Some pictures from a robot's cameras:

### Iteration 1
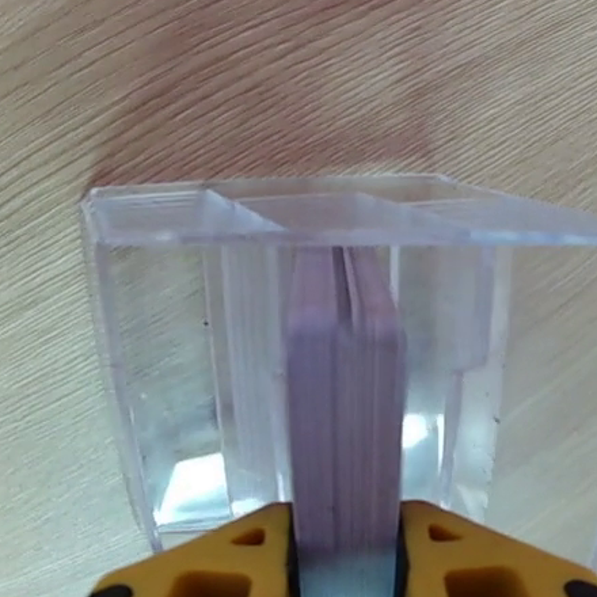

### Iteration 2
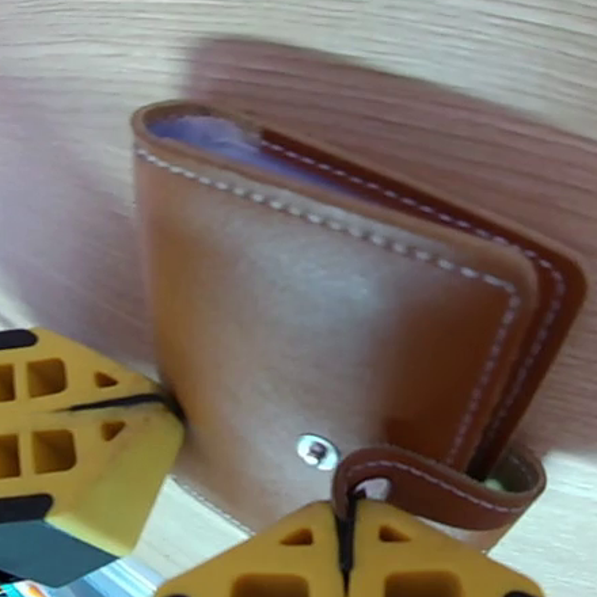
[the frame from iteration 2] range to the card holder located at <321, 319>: 3 inches
